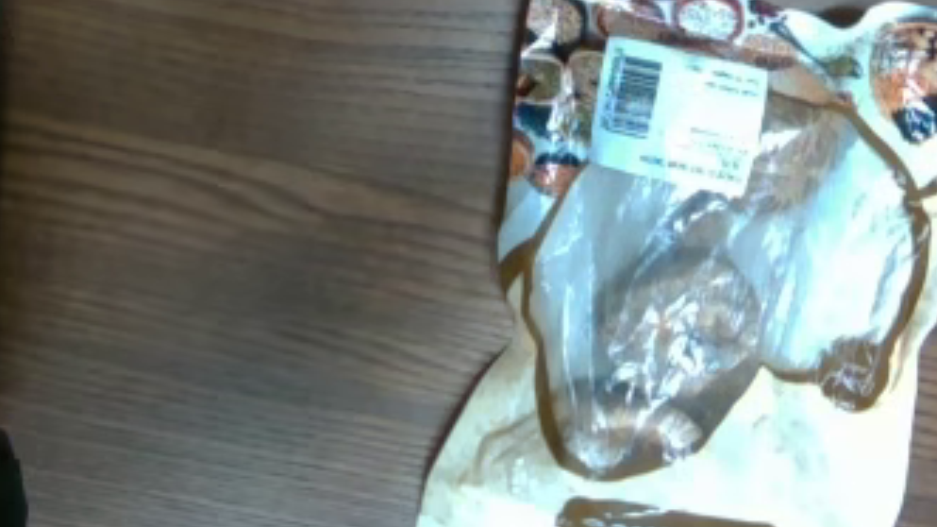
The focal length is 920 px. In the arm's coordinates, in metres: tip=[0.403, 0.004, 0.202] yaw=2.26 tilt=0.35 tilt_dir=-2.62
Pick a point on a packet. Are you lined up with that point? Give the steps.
Packet: at (751, 157)
Going straight down, the gripper lands at: (453, 188)
Gap right in the picture ≈ 0.090 m
Gap up in the picture ≈ 0.014 m
Picture right, in the arm's axes = (cos(yaw), sin(yaw)) = (cos(2.26), sin(2.26)) = (-0.636, 0.772)
Picture up, in the arm's axes = (-sin(yaw), cos(yaw)) = (-0.772, -0.636)
Move = gap right * picture right + gap up * picture up = 0.090 * (-0.636, 0.772) + 0.014 * (-0.772, -0.636) = (-0.068, 0.061) m
New position = tip + move = (0.403, 0.004) + (-0.068, 0.061) = (0.335, 0.065) m
Distance to move = sqrt((-0.068)^2 + 0.061^2) = 0.091 m
Lined up (within 0.02 m)? 0.091 >= 0.02, so no
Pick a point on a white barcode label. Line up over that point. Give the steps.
White barcode label: at (680, 100)
Going straight down, the gripper lands at: (453, 188)
Gap right in the picture ≈ 0.067 m
Gap up in the picture ≈ 0.031 m
Picture right, in the arm's axes = (cos(yaw), sin(yaw)) = (cos(2.26), sin(2.26)) = (-0.636, 0.772)
Picture up, in the arm's axes = (-sin(yaw), cos(yaw)) = (-0.772, -0.636)
Move = gap right * picture right + gap up * picture up = 0.067 * (-0.636, 0.772) + 0.031 * (-0.772, -0.636) = (-0.067, 0.032) m
New position = tip + move = (0.403, 0.004) + (-0.067, 0.032) = (0.336, 0.036) m
Distance to move = sqrt((-0.067)^2 + 0.032^2) = 0.074 m
Lined up before the move (within 0.02 m)? 0.074 >= 0.02, so no
